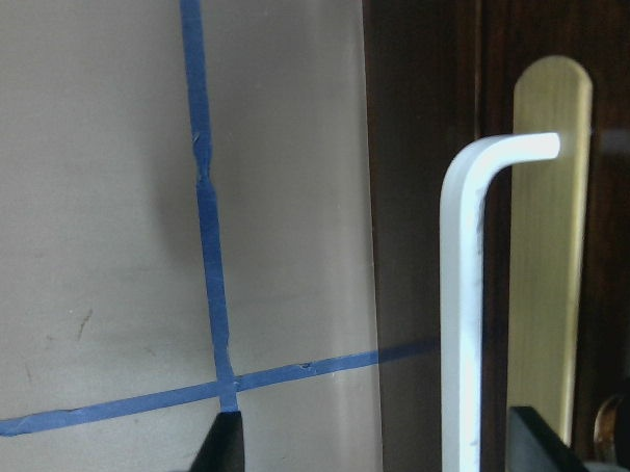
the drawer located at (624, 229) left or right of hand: right
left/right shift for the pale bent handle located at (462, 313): right 2.5 centimetres
